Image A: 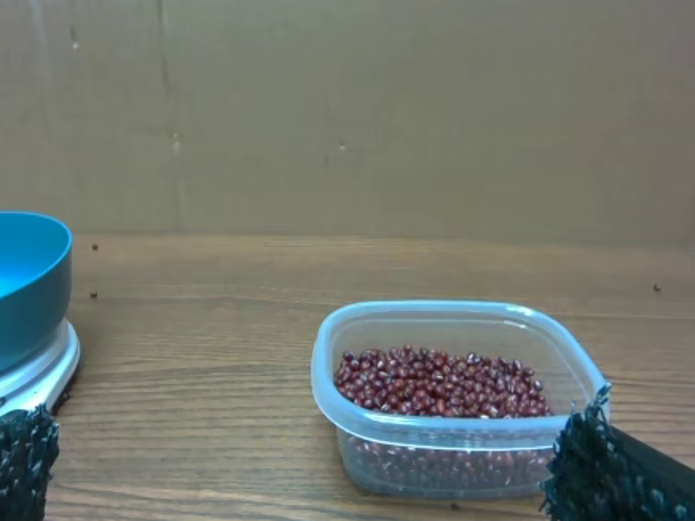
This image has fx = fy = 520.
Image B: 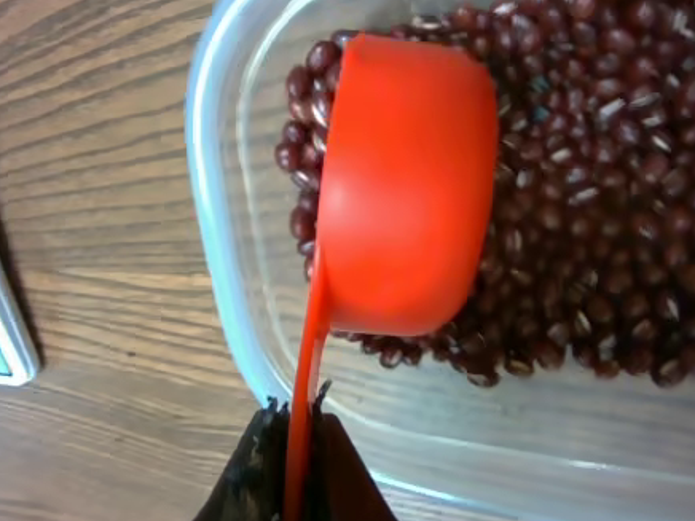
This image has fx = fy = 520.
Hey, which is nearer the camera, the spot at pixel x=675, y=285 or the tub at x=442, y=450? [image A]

The tub at x=442, y=450

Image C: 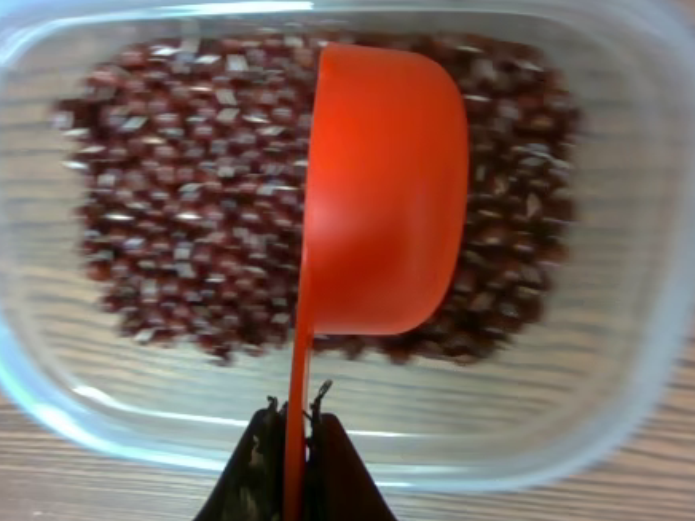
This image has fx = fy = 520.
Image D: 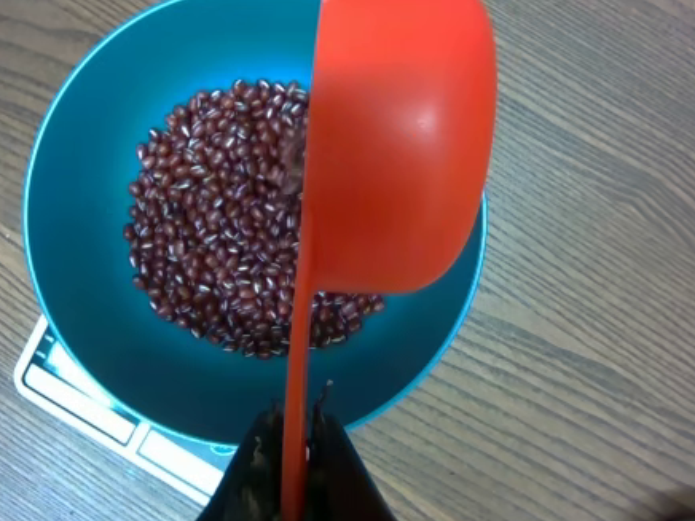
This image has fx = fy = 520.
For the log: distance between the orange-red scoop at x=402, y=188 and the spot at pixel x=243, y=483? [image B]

5.0 cm

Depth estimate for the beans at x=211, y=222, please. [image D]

22.5 cm

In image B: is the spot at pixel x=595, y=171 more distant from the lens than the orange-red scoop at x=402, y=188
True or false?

True

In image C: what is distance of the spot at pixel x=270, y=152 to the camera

14.0 cm

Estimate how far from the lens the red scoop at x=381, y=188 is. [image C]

10.2 cm

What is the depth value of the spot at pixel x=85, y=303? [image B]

24.1 cm

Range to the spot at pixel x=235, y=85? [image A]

54.9 cm

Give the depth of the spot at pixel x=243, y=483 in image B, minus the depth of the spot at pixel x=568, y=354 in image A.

-25.4 cm

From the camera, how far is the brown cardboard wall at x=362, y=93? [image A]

55.7 cm

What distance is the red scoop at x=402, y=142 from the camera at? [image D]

7.4 cm

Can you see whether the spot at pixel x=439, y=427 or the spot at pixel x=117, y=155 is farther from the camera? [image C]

The spot at pixel x=439, y=427

